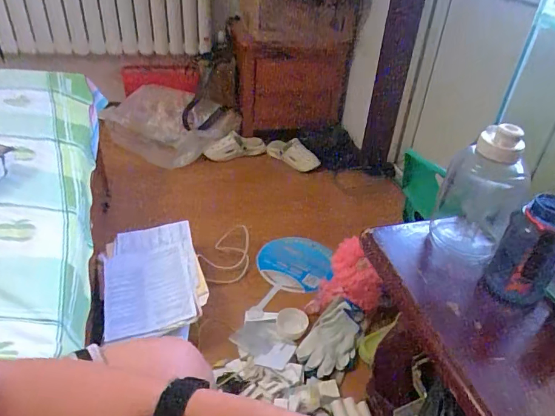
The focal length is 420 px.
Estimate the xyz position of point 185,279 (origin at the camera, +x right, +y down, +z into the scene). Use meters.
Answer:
(-0.247, 0.194, 1.171)

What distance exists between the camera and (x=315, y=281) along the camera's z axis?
4.328 feet

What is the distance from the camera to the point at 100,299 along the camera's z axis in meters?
1.10

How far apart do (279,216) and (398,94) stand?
0.78 meters

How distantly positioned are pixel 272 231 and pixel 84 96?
3.340ft

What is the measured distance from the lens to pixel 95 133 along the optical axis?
1.32 meters

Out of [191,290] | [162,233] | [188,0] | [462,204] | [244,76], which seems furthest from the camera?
[244,76]

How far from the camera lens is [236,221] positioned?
2.02 meters

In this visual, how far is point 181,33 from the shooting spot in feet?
5.87

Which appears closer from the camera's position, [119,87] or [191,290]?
[191,290]

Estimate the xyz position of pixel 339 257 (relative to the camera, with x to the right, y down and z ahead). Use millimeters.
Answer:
(175, 139, 1173)

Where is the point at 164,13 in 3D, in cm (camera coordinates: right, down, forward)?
(-44.0, -76.9, 170.2)

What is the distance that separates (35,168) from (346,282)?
81.2cm

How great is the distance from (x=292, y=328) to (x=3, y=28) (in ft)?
5.56

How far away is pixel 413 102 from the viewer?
189.6 centimetres

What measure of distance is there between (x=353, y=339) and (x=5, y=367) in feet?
3.12

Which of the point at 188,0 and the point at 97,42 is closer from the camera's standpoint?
the point at 188,0

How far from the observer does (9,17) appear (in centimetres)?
179.0

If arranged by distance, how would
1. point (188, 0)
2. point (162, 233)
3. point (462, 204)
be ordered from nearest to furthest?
point (462, 204) → point (162, 233) → point (188, 0)

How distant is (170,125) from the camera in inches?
75.97

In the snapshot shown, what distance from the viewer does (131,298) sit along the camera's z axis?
113.1 centimetres

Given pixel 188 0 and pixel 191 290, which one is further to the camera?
pixel 188 0

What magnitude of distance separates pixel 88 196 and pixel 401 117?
1433mm
